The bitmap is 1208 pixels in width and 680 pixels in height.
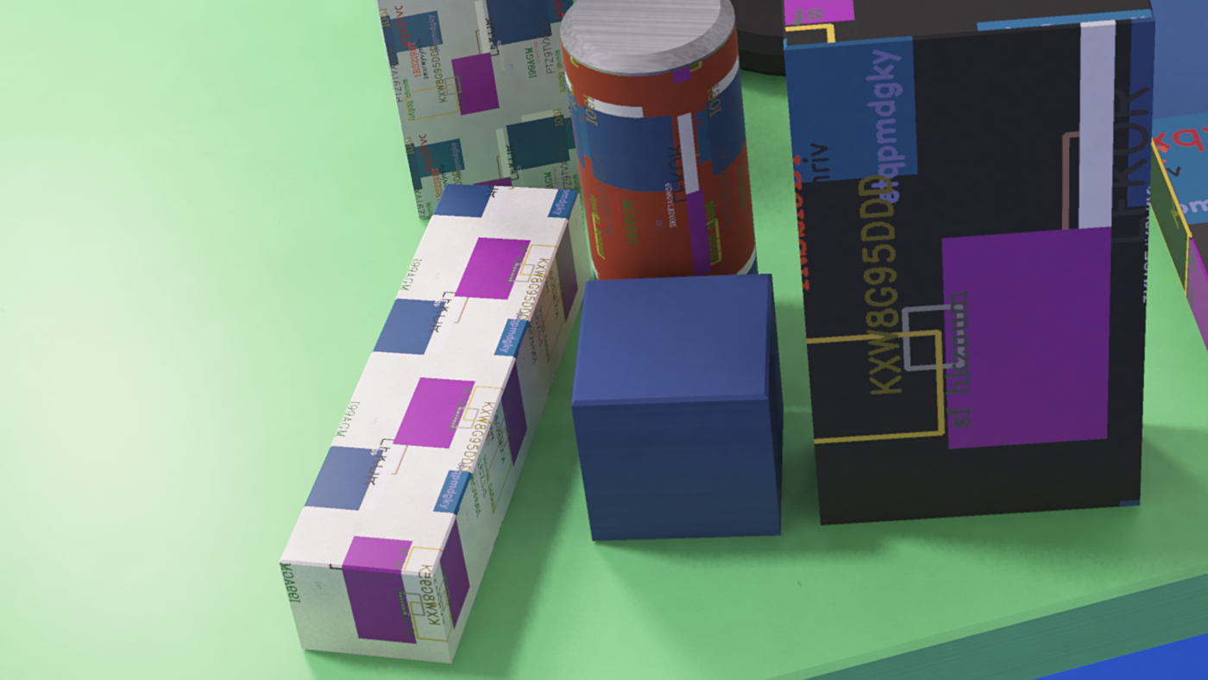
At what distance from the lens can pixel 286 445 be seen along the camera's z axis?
862 millimetres

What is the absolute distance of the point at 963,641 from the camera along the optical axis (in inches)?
30.28

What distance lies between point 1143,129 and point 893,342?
98mm

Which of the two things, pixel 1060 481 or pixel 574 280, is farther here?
pixel 574 280

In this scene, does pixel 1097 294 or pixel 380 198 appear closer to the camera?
pixel 1097 294

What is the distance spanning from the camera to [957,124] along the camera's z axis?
0.708 metres

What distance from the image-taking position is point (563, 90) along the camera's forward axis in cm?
92.3

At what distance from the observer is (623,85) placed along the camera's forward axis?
778 millimetres

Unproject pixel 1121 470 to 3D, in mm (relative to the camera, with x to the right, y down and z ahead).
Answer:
(155, 39, 788)

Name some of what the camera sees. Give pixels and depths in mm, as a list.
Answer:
- box [972,250]: 735 mm

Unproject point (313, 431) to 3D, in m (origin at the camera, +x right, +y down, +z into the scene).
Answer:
(-0.095, 0.030, 0.866)

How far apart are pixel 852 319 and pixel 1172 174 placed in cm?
18.0

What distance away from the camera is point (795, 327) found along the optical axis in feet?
2.885

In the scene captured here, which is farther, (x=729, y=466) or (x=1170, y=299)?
(x=1170, y=299)

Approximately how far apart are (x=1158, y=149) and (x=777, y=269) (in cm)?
13.4

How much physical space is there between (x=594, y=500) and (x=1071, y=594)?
5.70 inches

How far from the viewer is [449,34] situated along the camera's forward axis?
0.901 meters

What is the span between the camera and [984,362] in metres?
0.762
